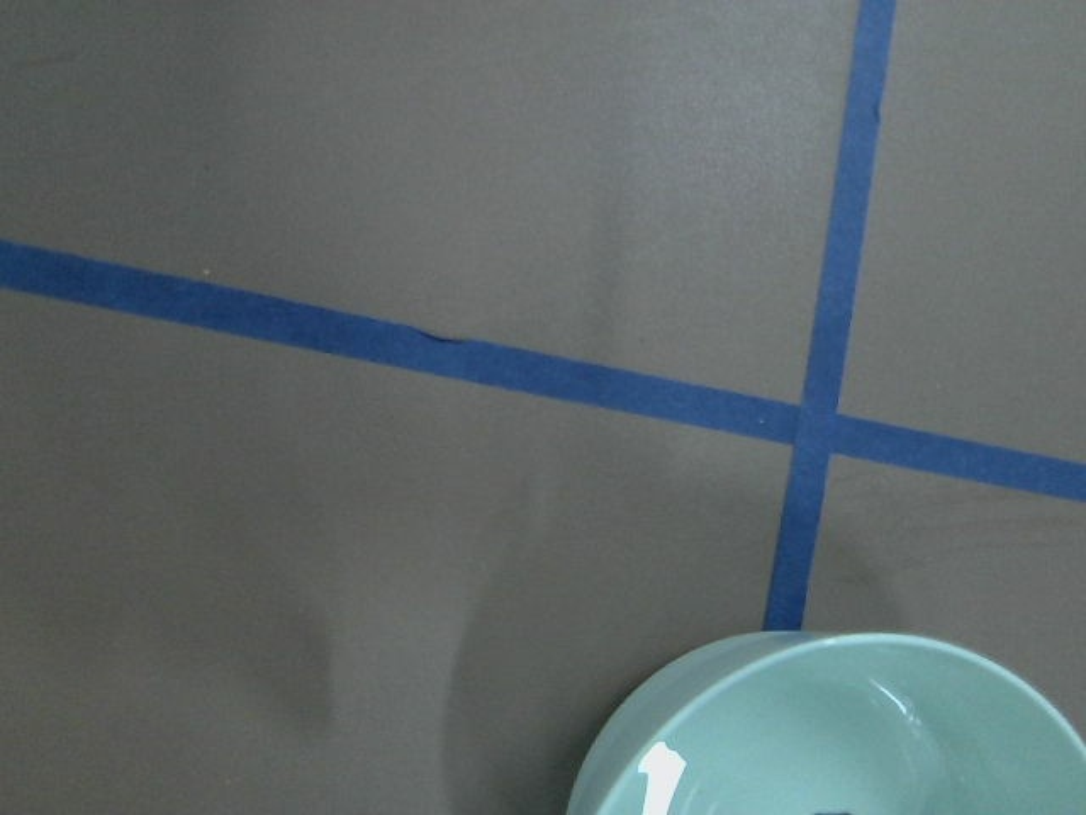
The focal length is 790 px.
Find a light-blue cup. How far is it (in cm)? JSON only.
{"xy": [778, 722], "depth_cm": 18.4}
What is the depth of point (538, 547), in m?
0.181
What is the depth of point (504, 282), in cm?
18.1
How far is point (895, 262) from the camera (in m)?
0.196
